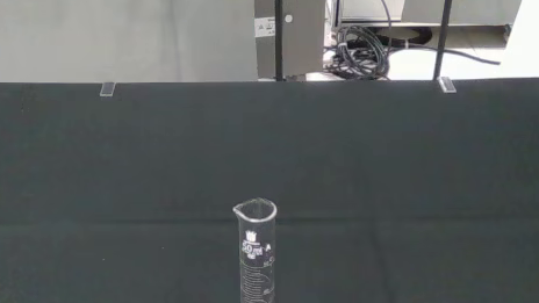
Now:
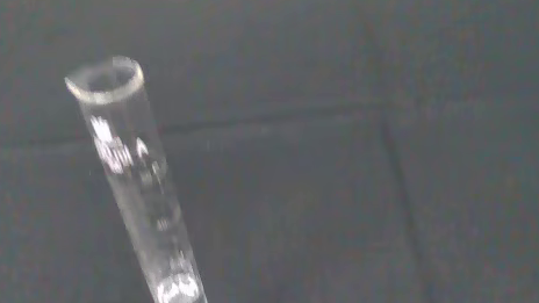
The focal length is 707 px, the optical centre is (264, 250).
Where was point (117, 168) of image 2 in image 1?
[252, 257]
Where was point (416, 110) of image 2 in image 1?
[396, 226]
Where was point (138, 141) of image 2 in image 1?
[267, 244]
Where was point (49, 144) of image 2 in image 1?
[130, 223]
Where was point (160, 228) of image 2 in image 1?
[264, 293]
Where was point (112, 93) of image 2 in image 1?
[259, 217]
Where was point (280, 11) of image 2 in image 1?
[296, 139]
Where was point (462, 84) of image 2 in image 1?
[428, 211]
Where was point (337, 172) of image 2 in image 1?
[342, 264]
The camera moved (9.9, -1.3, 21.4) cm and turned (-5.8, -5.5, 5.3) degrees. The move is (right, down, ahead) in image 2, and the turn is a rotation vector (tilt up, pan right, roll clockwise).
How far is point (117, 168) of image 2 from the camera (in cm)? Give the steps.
In image 1: (252, 257)
Lens distortion: small
Without the rotation = (252, 257) rotated by (5.8, 5.5, -5.3) degrees = (317, 183)
Disparity in x = 317 - 117 = 200 px
Pixels from centre = 317 - 264 = 53 px
Depth = (focal length * move right - pixels from centre * move ahead) / disparity = (707 * 9.9 - 53 * 21.4) / 200 = (6999.3 - 1134.2) / 200 = 5865.1 / 200 = 29.3 cm
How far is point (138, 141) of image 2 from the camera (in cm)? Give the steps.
In image 1: (267, 244)
Lens distortion: small
Without the rotation = (267, 244) rotated by (5.8, 5.5, -5.3) degrees = (331, 169)
Disparity in x = 331 - 138 = 193 px
Pixels from centre = 331 - 264 = 67 px
Depth = (focal length * move right - pixels from centre * move ahead) / disparity = (707 * 9.9 - 67 * 21.4) / 193 = (6999.3 - 1433.8) / 193 = 5565.5 / 193 = 28.8 cm
